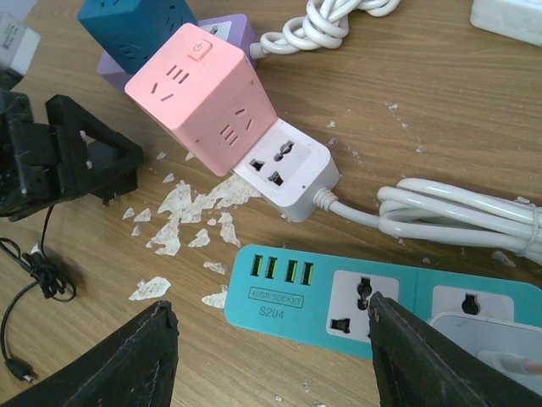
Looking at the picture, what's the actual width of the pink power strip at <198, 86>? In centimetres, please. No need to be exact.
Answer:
8 cm
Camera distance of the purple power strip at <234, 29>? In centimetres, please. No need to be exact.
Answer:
28 cm
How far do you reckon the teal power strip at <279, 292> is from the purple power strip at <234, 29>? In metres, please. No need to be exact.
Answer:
0.22 m
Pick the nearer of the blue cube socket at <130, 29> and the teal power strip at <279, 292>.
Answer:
The teal power strip
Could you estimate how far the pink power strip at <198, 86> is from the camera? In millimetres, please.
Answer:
179 mm
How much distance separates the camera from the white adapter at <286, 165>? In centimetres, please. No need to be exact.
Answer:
21 cm
